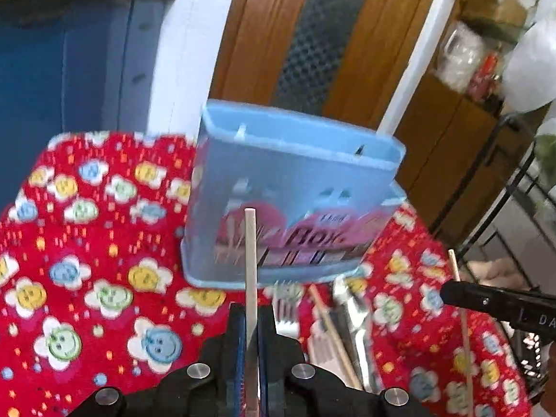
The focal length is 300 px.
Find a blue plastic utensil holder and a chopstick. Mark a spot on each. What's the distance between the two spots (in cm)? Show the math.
Blue plastic utensil holder: at (317, 180), depth ≈ 19.9 cm
Chopstick: at (320, 306), depth ≈ 25.4 cm
Gap in the image plane ≈ 10.2 cm
Depth gap = 25.4 − 19.9 = 5.5 cm
Total distance = √(gap in the image plane² + depth gap²) = √(10.2² + 5.5²) = 11.6 cm
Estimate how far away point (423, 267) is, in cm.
35.9
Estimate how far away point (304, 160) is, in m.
0.186
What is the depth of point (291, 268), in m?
0.265
